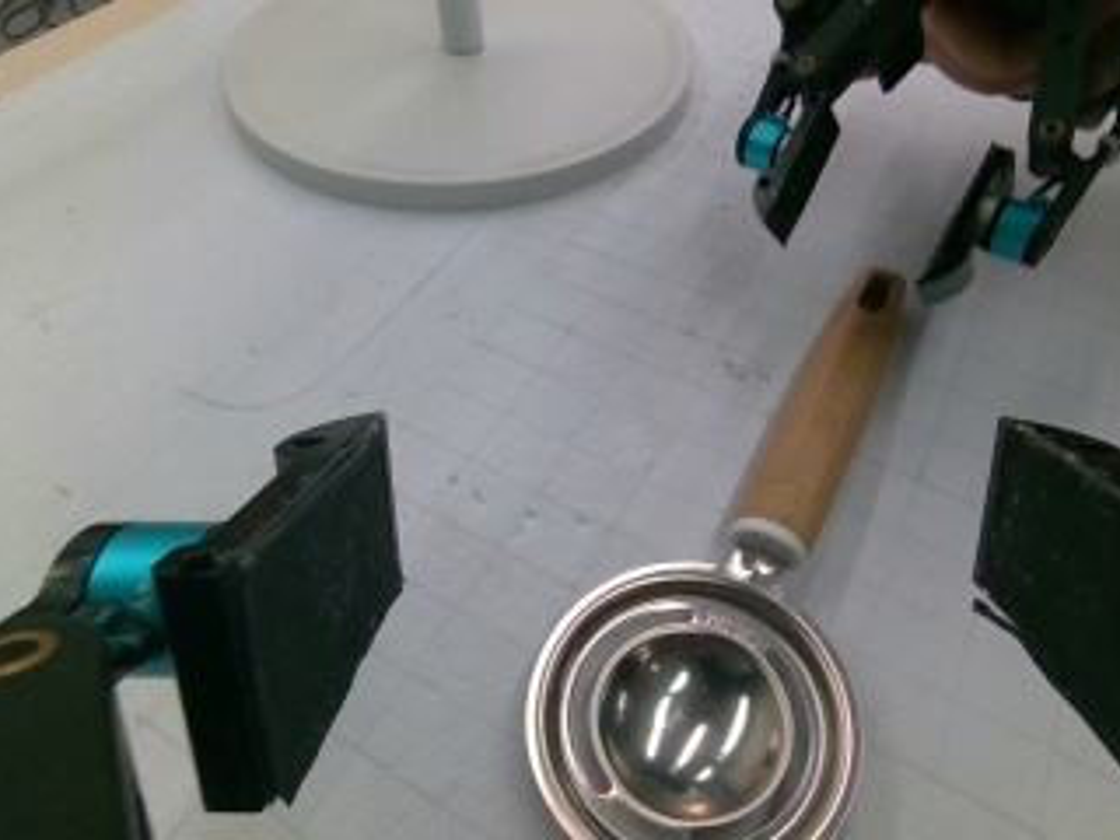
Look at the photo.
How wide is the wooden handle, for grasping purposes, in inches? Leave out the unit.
0.9
